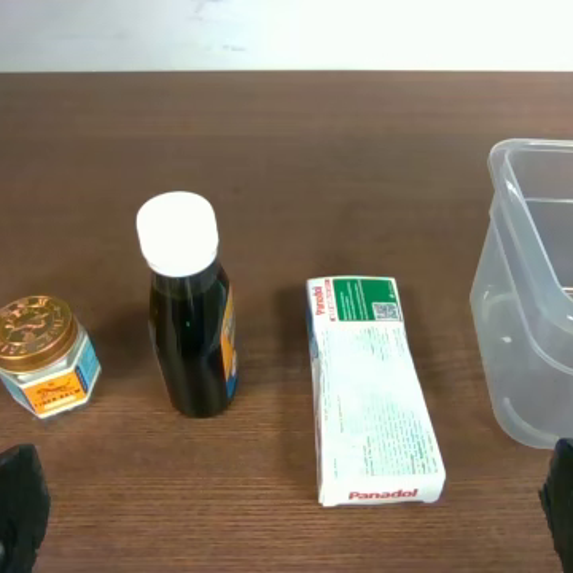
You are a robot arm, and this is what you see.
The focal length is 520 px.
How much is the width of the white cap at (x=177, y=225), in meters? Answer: Just about 0.029 meters.
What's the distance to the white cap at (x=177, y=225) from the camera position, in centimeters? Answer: Estimated at 19.6 centimeters.
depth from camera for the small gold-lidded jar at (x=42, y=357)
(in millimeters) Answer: Its depth is about 229 millimeters.
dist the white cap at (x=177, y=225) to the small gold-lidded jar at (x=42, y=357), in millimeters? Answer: About 94 millimeters, straight-line.
